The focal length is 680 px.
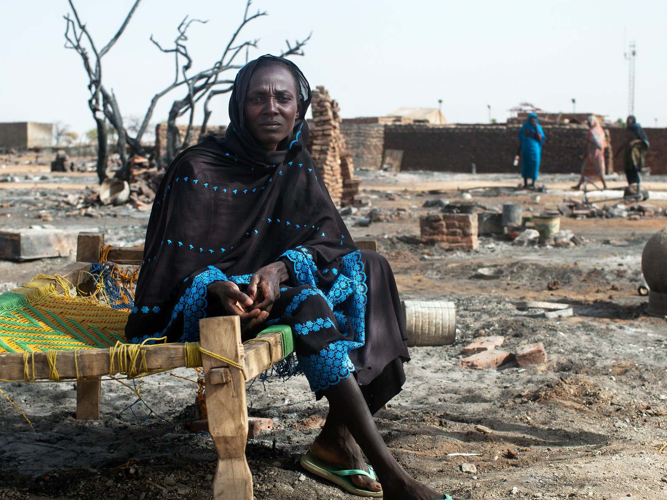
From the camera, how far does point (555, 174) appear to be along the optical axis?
89.9ft

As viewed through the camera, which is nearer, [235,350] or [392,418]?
[235,350]

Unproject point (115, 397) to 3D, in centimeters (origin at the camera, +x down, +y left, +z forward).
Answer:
(78, 115, 358)

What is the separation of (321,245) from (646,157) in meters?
27.2

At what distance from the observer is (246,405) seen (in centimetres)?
188

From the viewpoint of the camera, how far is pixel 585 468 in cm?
237

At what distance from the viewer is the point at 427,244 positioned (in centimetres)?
945

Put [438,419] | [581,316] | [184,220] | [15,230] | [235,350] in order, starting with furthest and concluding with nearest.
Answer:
1. [15,230]
2. [581,316]
3. [438,419]
4. [184,220]
5. [235,350]

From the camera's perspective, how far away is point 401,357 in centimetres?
261

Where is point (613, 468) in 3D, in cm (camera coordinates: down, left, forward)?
(74, -95, 231)

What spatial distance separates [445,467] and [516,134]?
27074 millimetres

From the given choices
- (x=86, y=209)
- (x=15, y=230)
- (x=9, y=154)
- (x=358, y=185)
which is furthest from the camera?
(x=9, y=154)

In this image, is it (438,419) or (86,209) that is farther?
(86,209)

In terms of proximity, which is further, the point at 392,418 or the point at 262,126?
the point at 392,418

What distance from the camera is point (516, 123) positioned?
96.4 ft

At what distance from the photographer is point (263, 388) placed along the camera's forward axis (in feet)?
12.3

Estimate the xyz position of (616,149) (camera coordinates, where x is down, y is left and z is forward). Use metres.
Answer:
(-3.99, -11.25, 27.17)

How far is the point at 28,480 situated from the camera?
7.95ft

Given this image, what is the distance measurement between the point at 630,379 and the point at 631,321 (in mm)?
1604

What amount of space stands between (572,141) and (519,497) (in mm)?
26657

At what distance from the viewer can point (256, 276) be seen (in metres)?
2.28

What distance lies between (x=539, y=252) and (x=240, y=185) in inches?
281

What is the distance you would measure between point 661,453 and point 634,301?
13.3 ft
